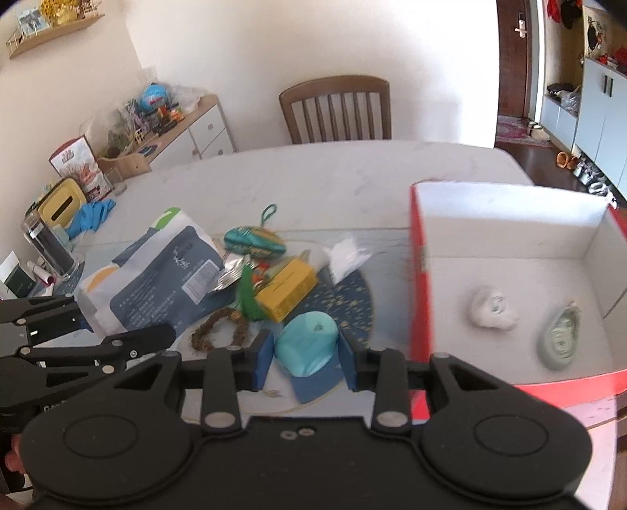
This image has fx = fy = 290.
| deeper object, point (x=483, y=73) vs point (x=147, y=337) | Point (x=483, y=73) |
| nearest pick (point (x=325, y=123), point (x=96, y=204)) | Point (x=96, y=204) |
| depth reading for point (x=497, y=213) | 28.2 centimetres |
